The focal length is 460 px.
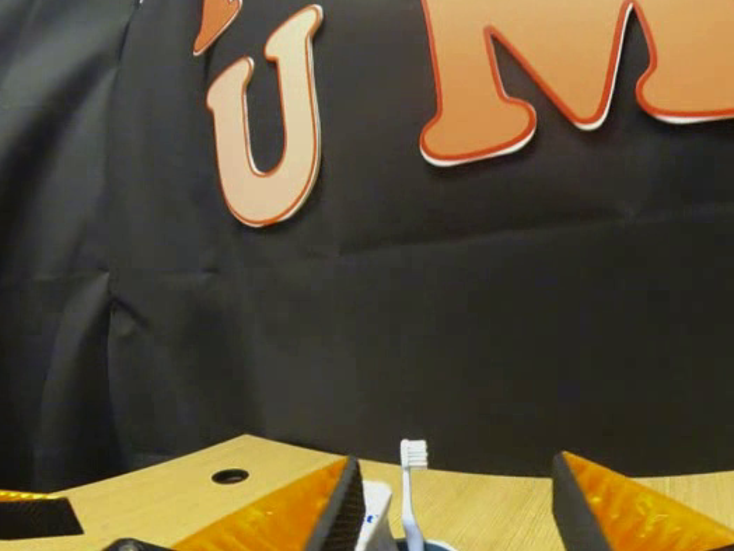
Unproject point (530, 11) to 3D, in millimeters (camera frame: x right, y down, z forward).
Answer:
(133, -270, 318)

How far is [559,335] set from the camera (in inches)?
14.65

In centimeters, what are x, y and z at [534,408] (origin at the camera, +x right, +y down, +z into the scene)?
(16.0, 15.1, 40.3)

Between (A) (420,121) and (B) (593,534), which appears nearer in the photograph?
(B) (593,534)

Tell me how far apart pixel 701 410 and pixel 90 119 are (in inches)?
44.88

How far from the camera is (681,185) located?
0.914 feet

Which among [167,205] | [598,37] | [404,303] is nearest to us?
[598,37]

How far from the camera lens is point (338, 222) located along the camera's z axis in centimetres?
51.4

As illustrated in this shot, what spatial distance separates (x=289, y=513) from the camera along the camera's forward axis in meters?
0.112

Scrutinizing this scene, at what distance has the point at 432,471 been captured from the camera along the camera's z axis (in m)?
0.499

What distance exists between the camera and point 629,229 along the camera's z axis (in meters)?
0.314

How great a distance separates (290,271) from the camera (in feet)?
1.914

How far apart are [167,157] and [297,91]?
35.6 centimetres

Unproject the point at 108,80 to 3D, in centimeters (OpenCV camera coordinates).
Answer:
(-60.4, -47.4, 79.1)

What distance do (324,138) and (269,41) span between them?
22.2 centimetres

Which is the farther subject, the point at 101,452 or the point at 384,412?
the point at 101,452

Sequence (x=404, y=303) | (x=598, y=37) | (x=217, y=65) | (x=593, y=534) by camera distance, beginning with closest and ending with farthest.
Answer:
(x=593, y=534), (x=598, y=37), (x=404, y=303), (x=217, y=65)

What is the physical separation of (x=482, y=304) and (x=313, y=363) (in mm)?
268

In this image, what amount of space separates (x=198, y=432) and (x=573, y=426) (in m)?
0.678

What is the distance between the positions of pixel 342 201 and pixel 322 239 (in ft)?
0.200

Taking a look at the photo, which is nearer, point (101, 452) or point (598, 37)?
point (598, 37)

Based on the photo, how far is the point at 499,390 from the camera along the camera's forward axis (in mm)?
423

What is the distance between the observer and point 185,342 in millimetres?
754
